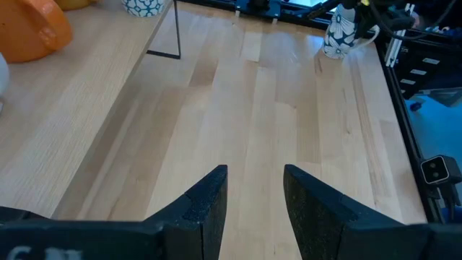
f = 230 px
gripper tip distance to the orange mug near (36, 29) (cm) ... 31.6
finger-to-blue-and-white flowered mug near (146, 11) gap (cm) ... 36.3
